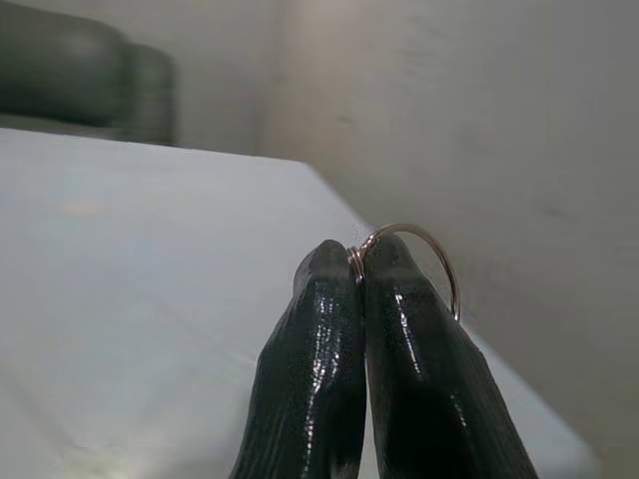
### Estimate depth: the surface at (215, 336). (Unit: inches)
The depth is 13.1 in.

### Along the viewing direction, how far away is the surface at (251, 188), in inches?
Roughly 31.5 in.

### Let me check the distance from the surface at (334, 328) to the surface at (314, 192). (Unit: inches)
30.3 in or so.

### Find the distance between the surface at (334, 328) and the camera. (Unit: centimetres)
I'd say 6.5 cm.

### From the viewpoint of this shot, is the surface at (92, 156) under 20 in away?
nope

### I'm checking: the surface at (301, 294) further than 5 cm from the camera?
yep

